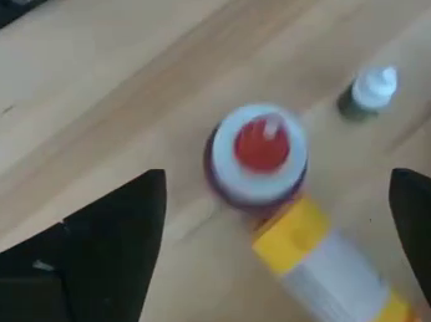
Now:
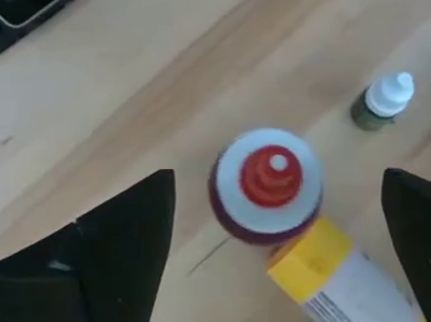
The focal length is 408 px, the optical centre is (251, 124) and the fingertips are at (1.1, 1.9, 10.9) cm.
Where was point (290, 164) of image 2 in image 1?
[280, 134]
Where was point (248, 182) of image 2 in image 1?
[241, 150]
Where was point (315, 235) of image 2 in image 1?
[298, 213]
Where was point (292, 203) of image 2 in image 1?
[278, 172]
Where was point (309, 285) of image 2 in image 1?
[289, 259]
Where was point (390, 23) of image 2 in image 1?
[380, 21]
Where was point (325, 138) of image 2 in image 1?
[313, 125]
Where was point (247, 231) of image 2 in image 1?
[237, 198]
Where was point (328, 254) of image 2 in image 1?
[308, 231]
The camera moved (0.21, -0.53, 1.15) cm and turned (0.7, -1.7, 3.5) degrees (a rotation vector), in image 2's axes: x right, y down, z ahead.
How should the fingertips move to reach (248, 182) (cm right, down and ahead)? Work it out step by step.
In image 1: (241, 150)
Lens distortion: small
With the camera's turn undone = (241, 150) rotated by (-0.7, 1.7, -3.5) degrees = (255, 155)
Shift in y = 155 - 182 = -27 px
Pixels from centre = 155 - 124 = 31 px
Depth = (focal length * move down - pixels from centre * move ahead) / shift = (408 * (-0.53) - 31 * 1.15) / (-27) = (-216.24 - 35.65) / (-27) = -251.89 / (-27) = 9.3 cm
Right of the camera = (x - centre x) * depth / focal length = (248 - 251) * 9.3 / 408 = -0.1 cm
Down from the camera = (y - centre y) * depth / focal length = (182 - 124) * 9.3 / 408 = 1.3 cm
From the fingertips = (right, down, depth) - fingertips = (-0.1, 1.3, 9.3) - (1.1, 1.9, 10.9) = (-1.2, -0.6, -1.6) cm
If I closed now, would that point be between the fingertips? maybe
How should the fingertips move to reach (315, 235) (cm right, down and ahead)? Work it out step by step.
In image 1: (298, 213)
Lens distortion: small
With the camera's turn undone = (298, 213) rotated by (-0.7, 1.7, -3.5) degrees = (316, 215)
Shift in y = 215 - 235 = -20 px
Pixels from centre = 215 - 124 = 91 px
Depth = (focal length * move down - pixels from centre * move ahead) / shift = (408 * (-0.53) - 91 * 1.15) / (-20) = (-216.24 - 104.65) / (-20) = -320.89 / (-20) = 16.0 cm
Right of the camera = (x - centre x) * depth / focal length = (315 - 251) * 16.0 / 408 = 2.5 cm
Down from the camera = (y - centre y) * depth / focal length = (235 - 124) * 16.0 / 408 = 4.4 cm
From the fingertips = (right, down, depth) - fingertips = (2.5, 4.4, 16.0) - (1.1, 1.9, 10.9) = (1.4, 2.5, 5.1) cm
If I closed now, would that point be between the fingertips? no
